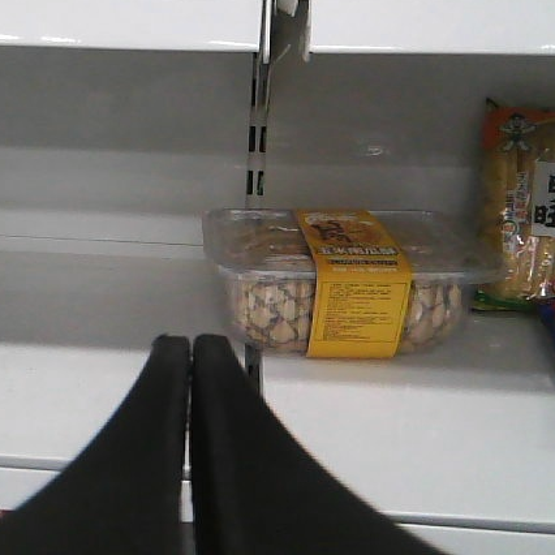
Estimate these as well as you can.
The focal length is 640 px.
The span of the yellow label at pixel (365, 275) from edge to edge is 7.2 cm.
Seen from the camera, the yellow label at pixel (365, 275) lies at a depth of 49.7 cm.
